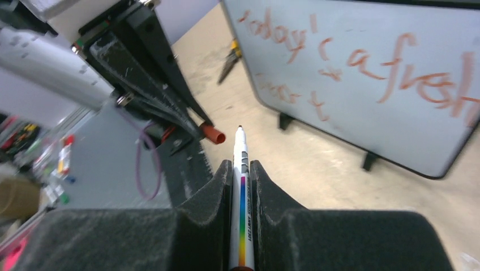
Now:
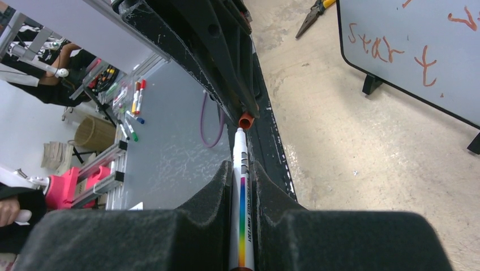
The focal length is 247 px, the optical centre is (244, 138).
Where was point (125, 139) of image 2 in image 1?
[52, 204]
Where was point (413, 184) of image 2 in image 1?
[330, 205]
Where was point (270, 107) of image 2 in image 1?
[202, 151]
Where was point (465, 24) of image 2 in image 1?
[330, 77]
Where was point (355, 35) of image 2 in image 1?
[262, 83]
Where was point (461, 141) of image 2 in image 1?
[357, 162]
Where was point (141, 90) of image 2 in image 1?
[69, 145]
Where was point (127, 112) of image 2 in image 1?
[52, 172]
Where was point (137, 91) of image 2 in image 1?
[64, 148]
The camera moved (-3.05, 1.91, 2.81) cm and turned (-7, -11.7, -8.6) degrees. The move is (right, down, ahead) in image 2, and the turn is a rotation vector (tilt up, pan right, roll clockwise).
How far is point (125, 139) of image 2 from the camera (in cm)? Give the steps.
Match in image 1: (52, 204)
Lens distortion: small
Corrected for the turn = (52, 204) rotated by (7, 11.7, 8.6) degrees = (121, 145)
Disparity in y = 145 - 139 = 6 px, too small to triangulate
Depth ≈ 79.5 cm
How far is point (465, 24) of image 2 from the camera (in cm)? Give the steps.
Match in image 1: (330, 77)
Lens distortion: small
Corrected for the turn = (330, 77) rotated by (7, 11.7, 8.6) degrees = (409, 55)
Disparity in x = 409 - 465 = -56 px
Pixels from centre = 409 - 244 = 165 px
Depth = (focal length × move right - pixels from centre × move ahead) / disparity = (247 × (-3.05) - 165 × 2.81) / (-56) = (-753.35 - 463.65) / (-56) = -1217 / (-56) = 21.7 cm
